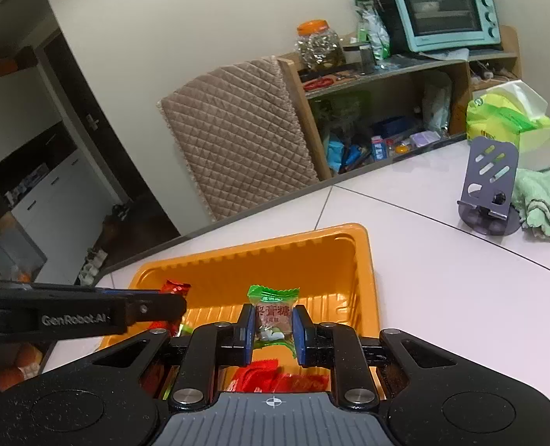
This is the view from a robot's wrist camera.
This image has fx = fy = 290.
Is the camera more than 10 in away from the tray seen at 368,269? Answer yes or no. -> No
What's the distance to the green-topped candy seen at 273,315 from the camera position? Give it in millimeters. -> Approximately 136 mm
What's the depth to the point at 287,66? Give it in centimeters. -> Approximately 73.8 cm
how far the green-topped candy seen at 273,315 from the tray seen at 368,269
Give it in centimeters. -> Approximately 10.9 cm
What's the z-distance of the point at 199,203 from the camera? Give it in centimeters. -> Approximately 139.0 cm
